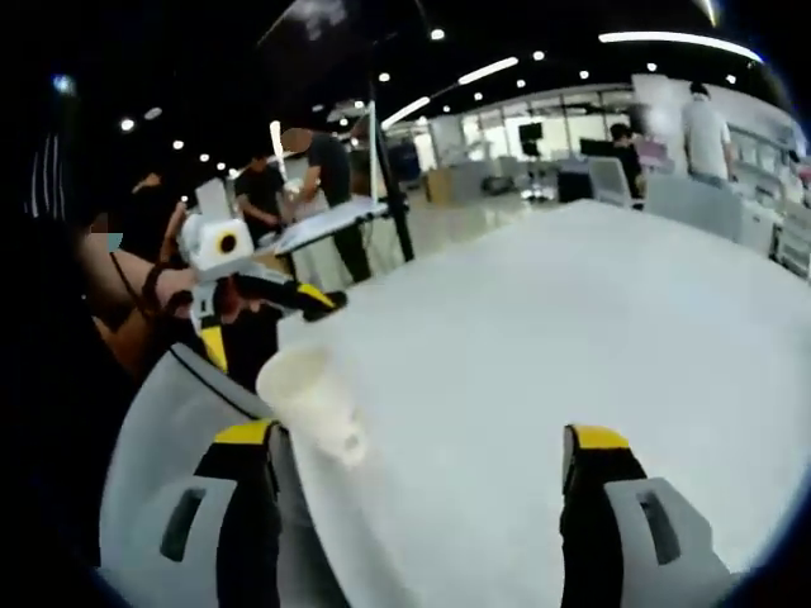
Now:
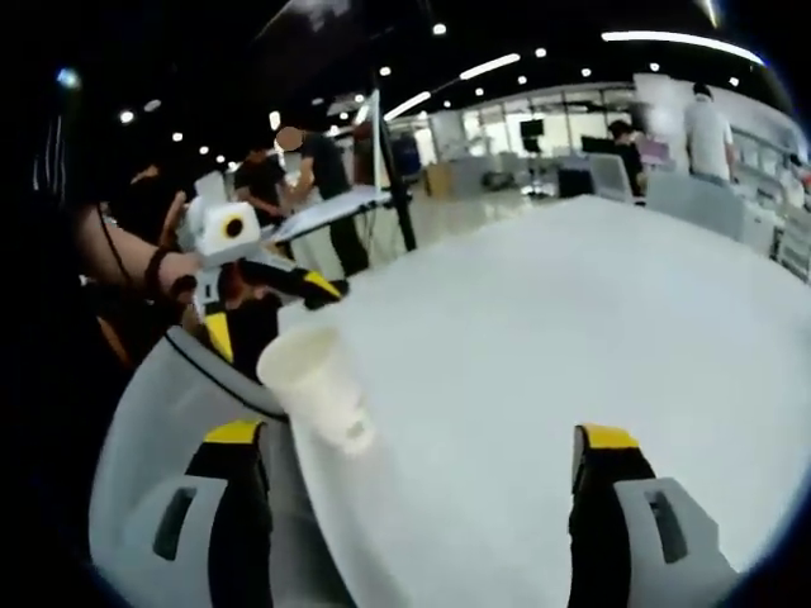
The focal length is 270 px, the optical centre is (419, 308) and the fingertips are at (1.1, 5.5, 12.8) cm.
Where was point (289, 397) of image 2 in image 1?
[287, 412]
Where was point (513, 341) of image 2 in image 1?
[508, 351]
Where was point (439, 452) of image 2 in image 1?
[432, 462]
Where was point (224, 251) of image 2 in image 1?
[219, 266]
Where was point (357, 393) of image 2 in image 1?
[352, 407]
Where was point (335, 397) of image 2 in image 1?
[331, 411]
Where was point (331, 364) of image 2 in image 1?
[326, 379]
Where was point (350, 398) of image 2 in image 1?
[345, 411]
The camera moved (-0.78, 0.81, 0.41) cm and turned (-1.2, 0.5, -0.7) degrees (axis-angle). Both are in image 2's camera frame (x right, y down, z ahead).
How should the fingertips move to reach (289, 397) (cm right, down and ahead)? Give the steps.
In image 1: (287, 412)
Lens distortion: too large to triangulate
Estimated depth: about 16.5 cm
Right of the camera: about -9.1 cm
Down from the camera: about 6.2 cm
Offset = (right, down, depth) - fingertips = (-9.1, 6.2, 16.5) - (1.1, 5.5, 12.8) = (-10.2, 0.7, 3.7) cm
Between the fingers? no
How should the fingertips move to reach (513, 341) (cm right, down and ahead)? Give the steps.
In image 1: (508, 351)
Lens distortion: small
With the camera's turn undone = (508, 351) rotated by (1.2, -0.5, 0.7) degrees = (505, 346)
Disparity in x = 505 - 513 = -8 px, too small to triangulate
Estimated depth: about 30.8 cm
Right of the camera: about 11.3 cm
Down from the camera: about 3.9 cm
Offset = (right, down, depth) - fingertips = (11.3, 3.9, 30.8) - (1.1, 5.5, 12.8) = (10.2, -1.6, 18.0) cm
Between the fingers? no
